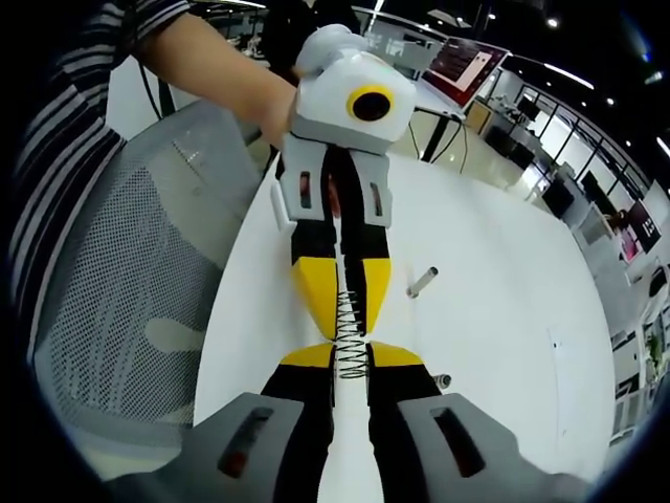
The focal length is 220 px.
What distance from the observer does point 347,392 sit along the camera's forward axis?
190 millimetres

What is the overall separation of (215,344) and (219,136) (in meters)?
0.272

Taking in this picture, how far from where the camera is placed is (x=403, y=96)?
4.11 inches

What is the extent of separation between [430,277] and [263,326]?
0.192 m

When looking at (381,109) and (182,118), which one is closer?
(381,109)

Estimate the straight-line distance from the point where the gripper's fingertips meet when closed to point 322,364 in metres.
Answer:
0.042

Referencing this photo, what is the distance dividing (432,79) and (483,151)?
3.702 m

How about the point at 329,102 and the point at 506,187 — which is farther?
the point at 506,187

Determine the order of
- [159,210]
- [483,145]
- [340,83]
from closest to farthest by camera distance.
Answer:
1. [340,83]
2. [159,210]
3. [483,145]

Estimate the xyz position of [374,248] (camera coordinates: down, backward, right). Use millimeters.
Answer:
(0, -137, 19)

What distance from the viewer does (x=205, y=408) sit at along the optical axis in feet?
0.471

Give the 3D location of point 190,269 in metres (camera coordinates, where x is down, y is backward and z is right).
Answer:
(0.026, -0.220, -0.186)

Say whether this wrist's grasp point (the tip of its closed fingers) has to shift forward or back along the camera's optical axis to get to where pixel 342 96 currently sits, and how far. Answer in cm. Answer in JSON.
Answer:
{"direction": "back", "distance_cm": 2.2}

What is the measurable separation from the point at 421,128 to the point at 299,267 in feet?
11.059

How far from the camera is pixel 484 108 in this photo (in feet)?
10.801

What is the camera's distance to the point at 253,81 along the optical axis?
0.503 ft

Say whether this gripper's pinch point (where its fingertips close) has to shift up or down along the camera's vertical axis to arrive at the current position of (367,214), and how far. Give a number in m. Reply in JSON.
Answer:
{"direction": "up", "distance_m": 0.084}

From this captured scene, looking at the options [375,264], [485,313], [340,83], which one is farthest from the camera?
[485,313]

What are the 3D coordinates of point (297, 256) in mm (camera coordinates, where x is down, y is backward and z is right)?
(4, -118, -25)

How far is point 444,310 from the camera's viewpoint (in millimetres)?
271

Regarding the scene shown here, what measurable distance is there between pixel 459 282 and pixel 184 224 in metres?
0.387

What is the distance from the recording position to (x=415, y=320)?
256 millimetres

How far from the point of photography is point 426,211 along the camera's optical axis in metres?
0.392

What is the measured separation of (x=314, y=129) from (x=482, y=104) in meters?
5.274

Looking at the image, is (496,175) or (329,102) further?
(496,175)

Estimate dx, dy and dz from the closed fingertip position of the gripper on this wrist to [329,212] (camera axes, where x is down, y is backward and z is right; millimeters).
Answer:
(-84, -8, -13)

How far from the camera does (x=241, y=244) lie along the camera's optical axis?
0.885 feet
